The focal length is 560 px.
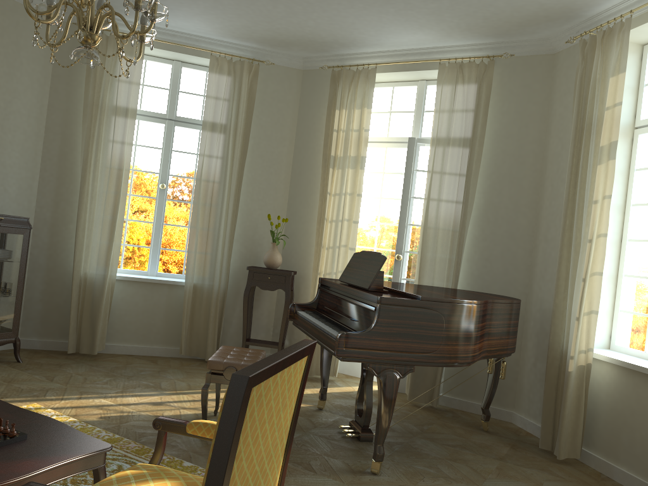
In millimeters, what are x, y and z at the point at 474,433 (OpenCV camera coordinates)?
(1283, 1622, 4770)

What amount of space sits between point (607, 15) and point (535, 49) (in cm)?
81

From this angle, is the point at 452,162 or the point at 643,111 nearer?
the point at 643,111

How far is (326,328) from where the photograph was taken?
4023 mm

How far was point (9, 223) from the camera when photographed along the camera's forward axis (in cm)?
514

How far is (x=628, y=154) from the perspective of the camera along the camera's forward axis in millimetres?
4644

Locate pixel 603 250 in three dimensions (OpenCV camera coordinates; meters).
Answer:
(2.09, 0.06, 4.19)

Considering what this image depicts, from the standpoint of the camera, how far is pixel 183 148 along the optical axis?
663 cm

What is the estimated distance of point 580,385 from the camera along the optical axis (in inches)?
166

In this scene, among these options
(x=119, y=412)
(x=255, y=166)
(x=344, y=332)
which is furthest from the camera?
(x=255, y=166)

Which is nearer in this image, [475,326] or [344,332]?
[344,332]

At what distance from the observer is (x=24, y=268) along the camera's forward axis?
17.4ft

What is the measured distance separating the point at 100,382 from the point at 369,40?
13.8 feet

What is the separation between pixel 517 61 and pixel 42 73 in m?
4.83

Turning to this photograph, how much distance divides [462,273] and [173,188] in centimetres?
345

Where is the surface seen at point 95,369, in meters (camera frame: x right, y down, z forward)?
(-2.20, 1.22, 5.40)

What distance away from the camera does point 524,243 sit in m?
5.31

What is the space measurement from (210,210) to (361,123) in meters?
1.92

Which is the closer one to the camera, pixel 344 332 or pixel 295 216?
pixel 344 332

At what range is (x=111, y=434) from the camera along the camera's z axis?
3.78m

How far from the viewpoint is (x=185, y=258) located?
21.8ft

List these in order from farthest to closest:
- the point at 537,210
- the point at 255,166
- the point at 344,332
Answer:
the point at 255,166, the point at 537,210, the point at 344,332

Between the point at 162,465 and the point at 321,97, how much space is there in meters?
4.46
